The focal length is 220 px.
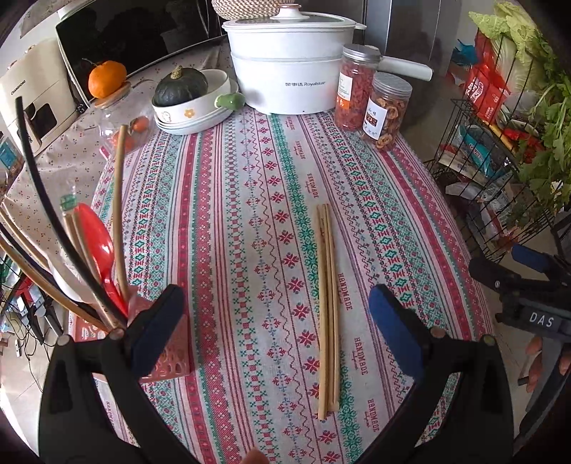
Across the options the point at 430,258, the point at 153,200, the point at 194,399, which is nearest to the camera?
the point at 194,399

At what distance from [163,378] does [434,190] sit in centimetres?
39.9

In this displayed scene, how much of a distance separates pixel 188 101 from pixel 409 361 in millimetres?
384

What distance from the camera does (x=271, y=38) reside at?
22.3 cm

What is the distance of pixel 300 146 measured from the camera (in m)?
0.32

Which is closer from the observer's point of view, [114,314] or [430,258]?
[114,314]

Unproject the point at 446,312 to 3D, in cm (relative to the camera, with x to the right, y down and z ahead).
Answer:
(19.5, 10.0, 17.8)

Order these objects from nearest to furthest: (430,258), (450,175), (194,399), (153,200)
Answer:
(194,399) < (430,258) < (153,200) < (450,175)

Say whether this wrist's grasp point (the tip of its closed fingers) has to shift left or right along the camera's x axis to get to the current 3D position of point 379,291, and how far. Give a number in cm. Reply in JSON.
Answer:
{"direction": "right", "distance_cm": 5.1}

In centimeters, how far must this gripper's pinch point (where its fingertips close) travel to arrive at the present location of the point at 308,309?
9.5

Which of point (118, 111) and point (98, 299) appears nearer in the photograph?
point (98, 299)

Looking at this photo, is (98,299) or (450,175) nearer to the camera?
(98,299)

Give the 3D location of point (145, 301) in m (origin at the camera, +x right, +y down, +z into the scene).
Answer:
(-0.097, 0.057, 0.136)

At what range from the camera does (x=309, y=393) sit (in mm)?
160

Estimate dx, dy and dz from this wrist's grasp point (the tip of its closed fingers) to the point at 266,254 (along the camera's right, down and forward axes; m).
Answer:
(-0.010, -0.002, 0.108)

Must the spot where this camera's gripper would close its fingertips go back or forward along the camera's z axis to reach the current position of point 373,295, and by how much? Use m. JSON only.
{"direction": "back", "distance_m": 0.029}

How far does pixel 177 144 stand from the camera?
345mm

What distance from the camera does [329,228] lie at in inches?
9.67

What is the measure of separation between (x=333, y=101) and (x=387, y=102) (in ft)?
0.40

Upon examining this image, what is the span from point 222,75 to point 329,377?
1.574 ft

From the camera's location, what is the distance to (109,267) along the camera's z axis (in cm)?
10.3

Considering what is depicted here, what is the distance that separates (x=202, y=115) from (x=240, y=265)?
0.25m

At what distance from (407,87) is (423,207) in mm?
169

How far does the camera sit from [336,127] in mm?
343

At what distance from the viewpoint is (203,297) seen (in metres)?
0.22

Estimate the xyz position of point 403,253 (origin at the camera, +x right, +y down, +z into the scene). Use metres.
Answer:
(0.150, 0.034, 0.224)

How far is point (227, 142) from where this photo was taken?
0.33 m
